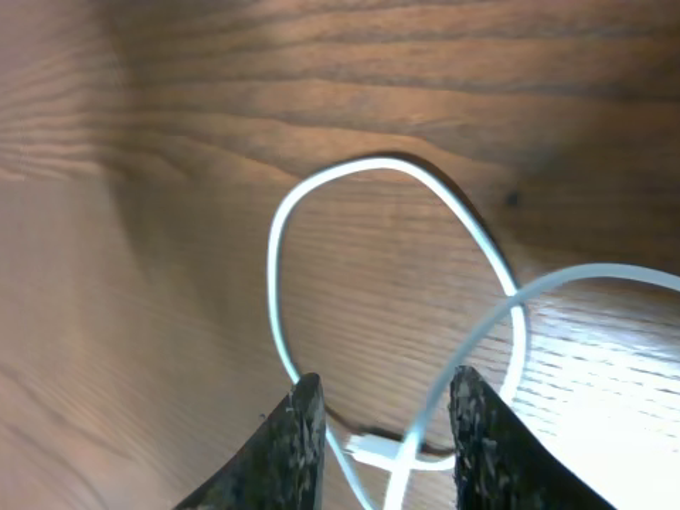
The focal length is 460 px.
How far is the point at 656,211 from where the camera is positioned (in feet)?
0.338

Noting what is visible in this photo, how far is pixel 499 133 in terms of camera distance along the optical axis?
0.413ft

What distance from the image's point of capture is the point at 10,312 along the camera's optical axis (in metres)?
0.442

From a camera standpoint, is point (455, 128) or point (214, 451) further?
point (214, 451)

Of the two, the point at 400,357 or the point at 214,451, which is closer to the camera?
the point at 400,357

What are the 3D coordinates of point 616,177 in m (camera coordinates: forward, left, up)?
(0.108, -0.069, 0.019)

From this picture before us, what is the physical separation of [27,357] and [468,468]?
0.458 metres

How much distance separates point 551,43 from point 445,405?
0.367 ft

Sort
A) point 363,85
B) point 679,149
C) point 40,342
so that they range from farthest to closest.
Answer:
1. point 40,342
2. point 363,85
3. point 679,149

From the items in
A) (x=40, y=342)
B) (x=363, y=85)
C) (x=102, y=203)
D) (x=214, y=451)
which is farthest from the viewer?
(x=40, y=342)

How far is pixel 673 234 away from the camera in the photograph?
0.101 m

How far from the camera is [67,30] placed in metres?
0.294

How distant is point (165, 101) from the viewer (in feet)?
0.764

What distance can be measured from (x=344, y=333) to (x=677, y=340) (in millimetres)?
106

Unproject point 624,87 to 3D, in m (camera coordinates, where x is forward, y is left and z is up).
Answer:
(0.104, -0.068, 0.040)

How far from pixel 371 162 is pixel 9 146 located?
362 mm

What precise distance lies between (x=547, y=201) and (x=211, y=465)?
0.219 meters

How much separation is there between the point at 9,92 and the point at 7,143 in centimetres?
4.1

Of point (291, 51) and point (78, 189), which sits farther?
point (78, 189)

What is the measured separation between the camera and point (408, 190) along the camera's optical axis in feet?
0.484

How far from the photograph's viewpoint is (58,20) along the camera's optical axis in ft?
0.983

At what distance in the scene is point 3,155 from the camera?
39.8 cm

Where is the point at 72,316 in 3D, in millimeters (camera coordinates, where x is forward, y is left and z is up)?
(346, 191, -44)
